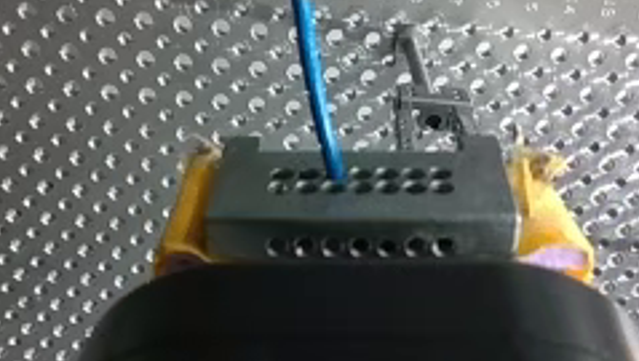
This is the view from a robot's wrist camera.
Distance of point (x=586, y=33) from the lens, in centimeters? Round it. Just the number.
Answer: 43
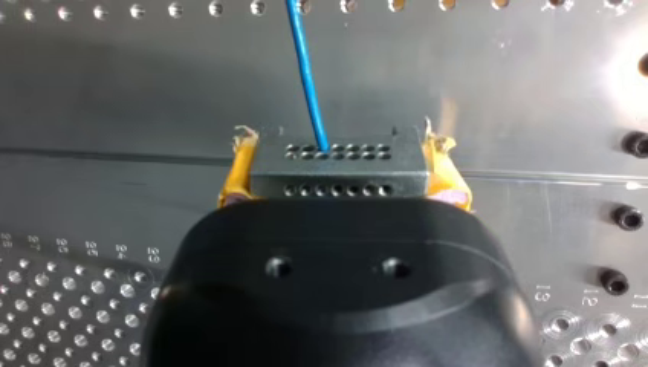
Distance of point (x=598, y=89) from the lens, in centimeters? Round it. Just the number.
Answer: 18
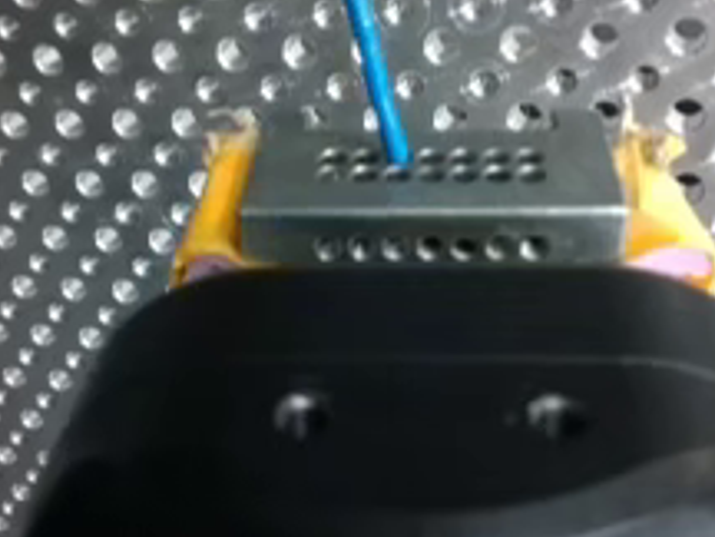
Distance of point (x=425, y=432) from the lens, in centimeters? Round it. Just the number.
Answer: 7
